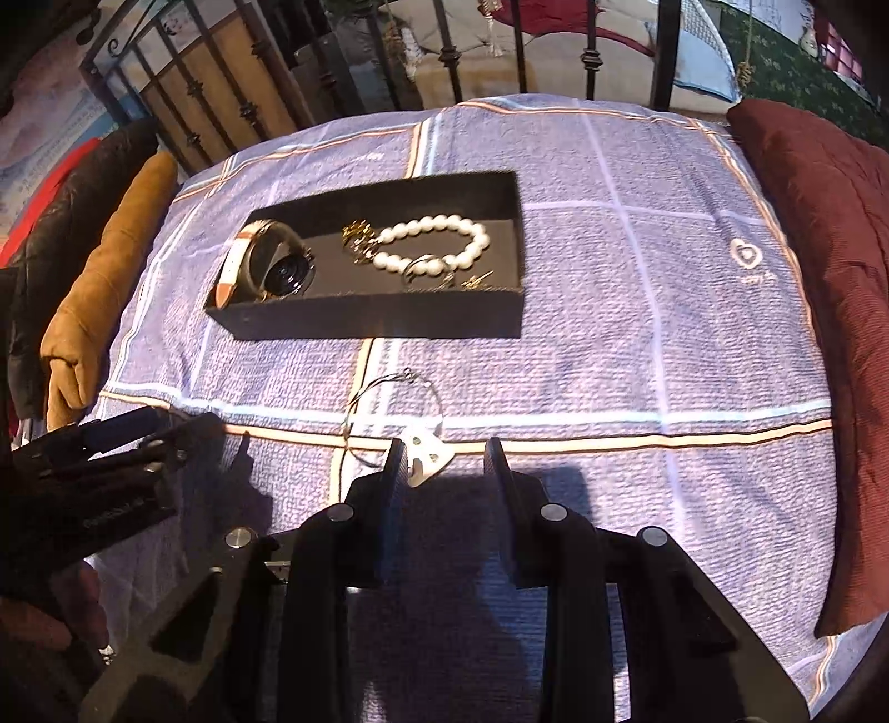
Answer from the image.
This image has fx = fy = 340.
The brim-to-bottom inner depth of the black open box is 0.041 meters.
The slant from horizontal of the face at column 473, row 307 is 89°.
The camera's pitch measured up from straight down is 31°.
